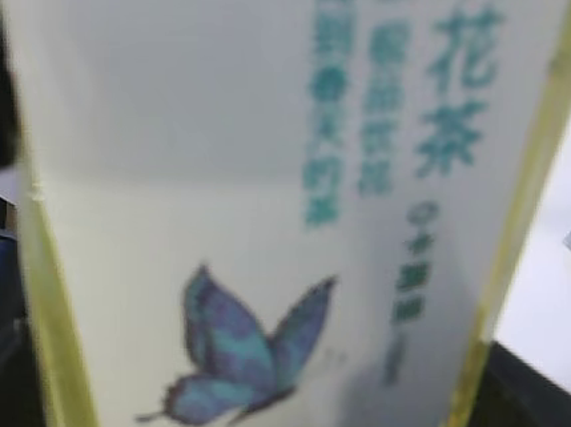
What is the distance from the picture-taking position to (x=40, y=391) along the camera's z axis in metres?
0.109

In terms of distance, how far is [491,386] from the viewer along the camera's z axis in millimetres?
94

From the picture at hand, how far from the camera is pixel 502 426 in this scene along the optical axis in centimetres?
9.1

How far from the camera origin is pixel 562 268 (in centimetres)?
37.3

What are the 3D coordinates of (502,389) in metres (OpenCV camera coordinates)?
(0.029, 0.024, 0.092)

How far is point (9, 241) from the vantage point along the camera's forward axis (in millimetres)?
513

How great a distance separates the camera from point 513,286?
0.386 metres

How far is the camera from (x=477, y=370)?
9.8 cm

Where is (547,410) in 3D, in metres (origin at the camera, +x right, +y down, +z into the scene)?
(0.033, 0.025, 0.088)

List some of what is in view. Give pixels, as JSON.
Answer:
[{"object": "blue butterfly", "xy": [248, 347]}]

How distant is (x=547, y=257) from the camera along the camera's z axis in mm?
382
